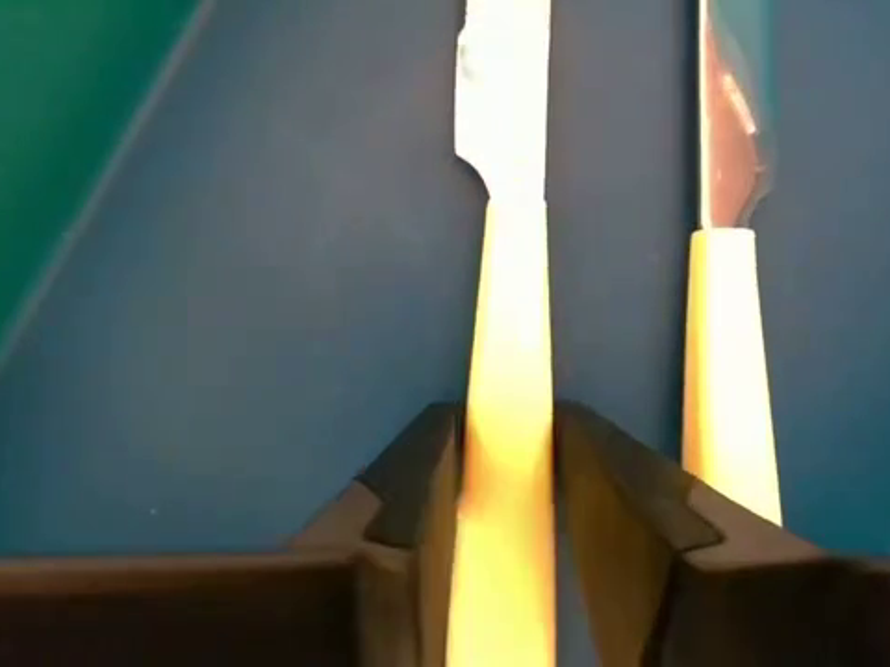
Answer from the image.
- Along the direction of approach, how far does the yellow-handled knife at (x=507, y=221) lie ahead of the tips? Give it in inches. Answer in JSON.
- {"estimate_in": 0.3}
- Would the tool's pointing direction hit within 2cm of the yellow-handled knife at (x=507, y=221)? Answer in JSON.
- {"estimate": false}
